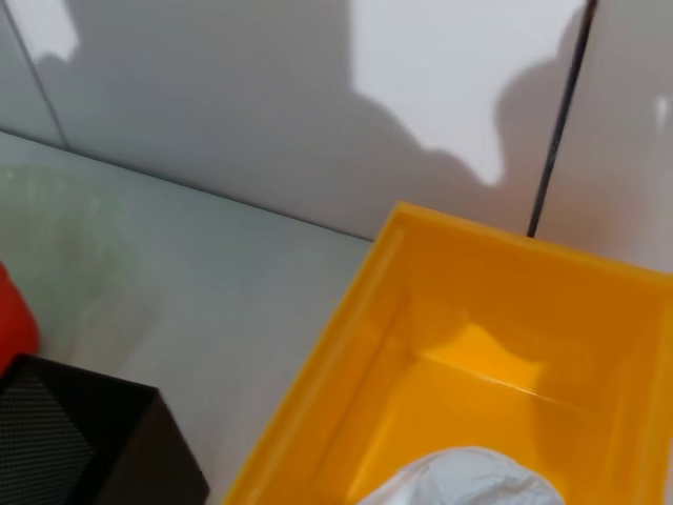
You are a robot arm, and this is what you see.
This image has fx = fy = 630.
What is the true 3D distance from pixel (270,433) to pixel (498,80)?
It's about 21.4 centimetres.
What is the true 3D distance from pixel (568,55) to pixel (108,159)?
It's about 39.0 centimetres.
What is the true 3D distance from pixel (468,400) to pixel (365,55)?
It's about 20.8 centimetres.
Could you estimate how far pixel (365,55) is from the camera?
About 36.0 centimetres.
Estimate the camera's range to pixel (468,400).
Looks like 37.6 centimetres.
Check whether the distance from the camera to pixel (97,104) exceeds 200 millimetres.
yes
